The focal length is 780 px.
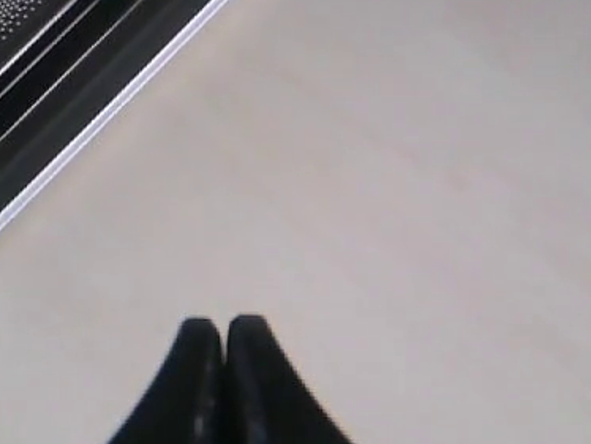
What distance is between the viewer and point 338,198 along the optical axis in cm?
36.1

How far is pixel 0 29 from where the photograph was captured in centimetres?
32.0

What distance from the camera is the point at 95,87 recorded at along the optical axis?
37.1 centimetres

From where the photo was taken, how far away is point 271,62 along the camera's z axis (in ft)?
1.287

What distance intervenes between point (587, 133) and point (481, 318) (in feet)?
0.308

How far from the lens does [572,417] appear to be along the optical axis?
1.024 ft

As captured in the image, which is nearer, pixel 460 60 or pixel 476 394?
pixel 476 394

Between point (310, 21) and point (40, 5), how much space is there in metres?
0.138

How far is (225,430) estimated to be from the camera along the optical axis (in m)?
0.099

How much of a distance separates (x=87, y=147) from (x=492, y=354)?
0.715 ft

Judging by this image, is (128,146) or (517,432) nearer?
(517,432)

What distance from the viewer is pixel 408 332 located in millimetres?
334

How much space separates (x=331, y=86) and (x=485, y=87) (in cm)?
7.2

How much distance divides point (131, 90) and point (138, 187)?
5.3 cm

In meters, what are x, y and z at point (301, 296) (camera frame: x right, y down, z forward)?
(0.002, 0.033, 0.348)

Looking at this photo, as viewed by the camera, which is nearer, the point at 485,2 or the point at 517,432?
the point at 517,432

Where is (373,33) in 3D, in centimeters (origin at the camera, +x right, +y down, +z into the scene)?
(3.9, -9.3, 38.6)

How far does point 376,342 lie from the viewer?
33.6cm

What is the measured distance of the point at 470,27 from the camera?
1.237 feet

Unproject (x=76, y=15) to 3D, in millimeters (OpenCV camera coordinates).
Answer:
(-100, -95, 346)

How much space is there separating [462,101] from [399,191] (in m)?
0.052
